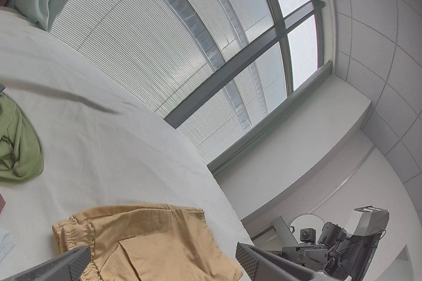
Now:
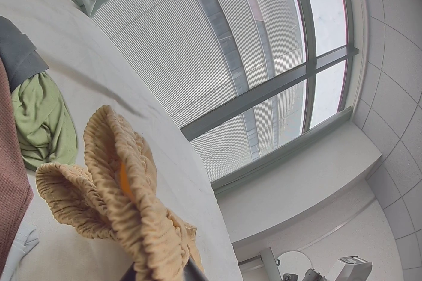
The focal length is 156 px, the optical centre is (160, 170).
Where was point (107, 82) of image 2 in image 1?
[72, 87]
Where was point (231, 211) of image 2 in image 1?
[234, 189]
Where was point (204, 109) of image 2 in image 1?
[183, 94]
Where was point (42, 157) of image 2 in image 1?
[8, 167]
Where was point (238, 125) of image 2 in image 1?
[224, 103]
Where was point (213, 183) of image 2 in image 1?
[209, 165]
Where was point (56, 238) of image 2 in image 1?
[33, 240]
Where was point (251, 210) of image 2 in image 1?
[253, 183]
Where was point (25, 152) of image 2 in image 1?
out of view
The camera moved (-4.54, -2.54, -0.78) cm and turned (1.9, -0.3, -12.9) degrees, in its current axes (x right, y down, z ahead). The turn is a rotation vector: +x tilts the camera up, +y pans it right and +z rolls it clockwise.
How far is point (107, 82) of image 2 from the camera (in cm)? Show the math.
Same point in image 1: (72, 87)
Lens distortion: too large to triangulate
Depth by eye ≈ 41.9 cm
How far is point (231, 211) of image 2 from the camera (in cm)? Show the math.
Same point in image 1: (234, 189)
Lens distortion: too large to triangulate
Depth by eye ≈ 199.0 cm
